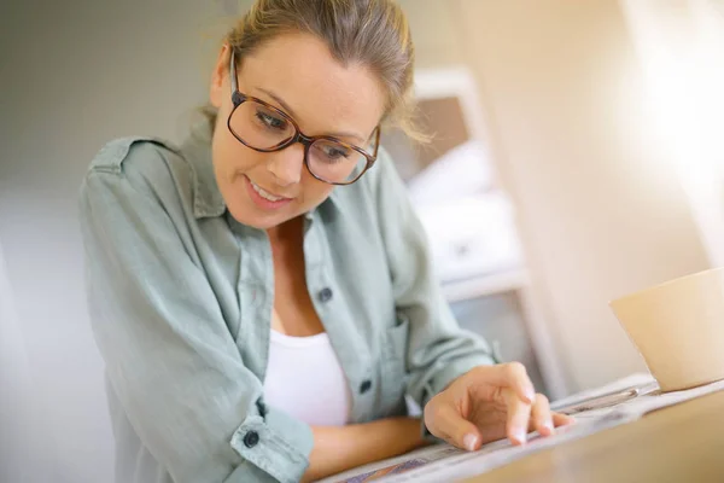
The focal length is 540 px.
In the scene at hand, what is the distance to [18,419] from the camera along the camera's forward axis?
58 centimetres

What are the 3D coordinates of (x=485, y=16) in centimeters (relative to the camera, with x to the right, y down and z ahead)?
(26, -48, 114)

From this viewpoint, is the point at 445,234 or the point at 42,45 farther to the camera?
the point at 445,234

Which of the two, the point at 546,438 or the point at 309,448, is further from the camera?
the point at 309,448

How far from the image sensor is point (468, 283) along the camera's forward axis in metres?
1.09

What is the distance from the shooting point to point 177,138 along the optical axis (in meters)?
0.76

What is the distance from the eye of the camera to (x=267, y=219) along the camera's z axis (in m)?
0.59

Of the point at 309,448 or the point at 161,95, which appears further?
the point at 161,95

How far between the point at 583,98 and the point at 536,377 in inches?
23.3

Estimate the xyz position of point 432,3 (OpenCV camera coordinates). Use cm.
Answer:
(14, -46, 103)

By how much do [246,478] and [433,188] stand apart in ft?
2.40

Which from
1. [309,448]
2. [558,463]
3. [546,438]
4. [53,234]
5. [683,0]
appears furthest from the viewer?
[683,0]

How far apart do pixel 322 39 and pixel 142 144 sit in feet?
0.81

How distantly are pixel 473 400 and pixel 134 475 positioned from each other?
381 millimetres

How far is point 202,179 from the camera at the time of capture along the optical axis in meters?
0.63

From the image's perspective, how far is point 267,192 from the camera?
57 centimetres

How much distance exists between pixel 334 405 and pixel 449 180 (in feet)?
1.90

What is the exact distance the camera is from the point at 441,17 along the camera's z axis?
3.47 feet

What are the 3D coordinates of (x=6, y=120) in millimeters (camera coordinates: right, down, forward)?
(-431, -147, 649)

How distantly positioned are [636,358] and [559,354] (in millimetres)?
148

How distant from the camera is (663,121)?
107 centimetres

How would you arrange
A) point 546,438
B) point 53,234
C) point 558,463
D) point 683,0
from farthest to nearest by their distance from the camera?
1. point 683,0
2. point 53,234
3. point 546,438
4. point 558,463

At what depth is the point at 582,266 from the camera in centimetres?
114
